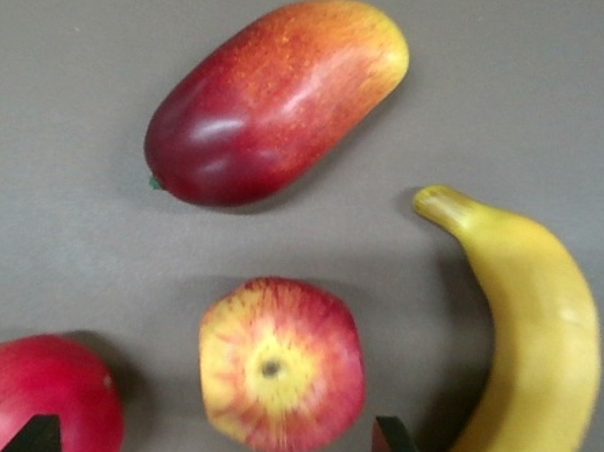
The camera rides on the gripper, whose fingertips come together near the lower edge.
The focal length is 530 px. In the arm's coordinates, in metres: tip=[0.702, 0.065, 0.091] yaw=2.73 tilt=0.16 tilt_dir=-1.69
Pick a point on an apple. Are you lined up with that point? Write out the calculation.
Apple: at (282, 387)
Spot straight below the gripper: (226, 420)
Error right in the image ≈ 0.021 m
Error up in the image ≈ 0.011 m
Image right, in the arm's axes = (cos(yaw), sin(yaw)) = (cos(2.73), sin(2.73)) = (-0.916, 0.400)
Image up, in the arm's axes = (-sin(yaw), cos(yaw)) = (-0.400, -0.916)
Move = error right × image right + error up × image up = 0.021 × (-0.916, 0.400) + 0.011 × (-0.400, -0.916) = (-0.024, -0.002) m
Target = tip + move = (0.702, 0.065) + (-0.024, -0.002) = (0.678, 0.063) m
Distance to move = √((-0.024)² + (-0.002)²) = 0.024 m
Lined up (within 0.02 m)? 0.024 ≥ 0.02, so no
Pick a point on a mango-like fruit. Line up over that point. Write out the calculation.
Mango-like fruit: at (287, 87)
Spot straight below the gripper: (226, 420)
Error right in the image ≈ 0.026 m
Error up in the image ≈ 0.125 m
Image right, in the arm's axes = (cos(yaw), sin(yaw)) = (cos(2.73), sin(2.73)) = (-0.916, 0.400)
Image up, in the arm's axes = (-sin(yaw), cos(yaw)) = (-0.400, -0.916)
Move = error right × image right + error up × image up = 0.026 × (-0.916, 0.400) + 0.125 × (-0.400, -0.916) = (-0.074, -0.104) m
Target = tip + move = (0.702, 0.065) + (-0.074, -0.104) = (0.628, -0.039) m
Distance to move = √((-0.074)² + (-0.104)²) = 0.128 m
Lined up before moving (within 0.02 m)? 0.128 ≥ 0.02, so no
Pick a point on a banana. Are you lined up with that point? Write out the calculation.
Banana: at (516, 445)
Spot straight below the gripper: (226, 420)
Error right in the image ≈ 0.116 m
Error up in the image ≈ -0.018 m
Image right, in the arm's axes = (cos(yaw), sin(yaw)) = (cos(2.73), sin(2.73)) = (-0.916, 0.400)
Image up, in the arm's axes = (-sin(yaw), cos(yaw)) = (-0.400, -0.916)
Move = error right × image right + error up × image up = 0.116 × (-0.916, 0.400) + (-0.018) × (-0.400, -0.916) = (-0.099, 0.063) m
Target = tip + move = (0.702, 0.065) + (-0.099, 0.063) = (0.603, 0.128) m
Distance to move = √((-0.099)² + 0.063²) = 0.117 m
Lined up (within 0.02 m)? 0.117 ≥ 0.02, so no
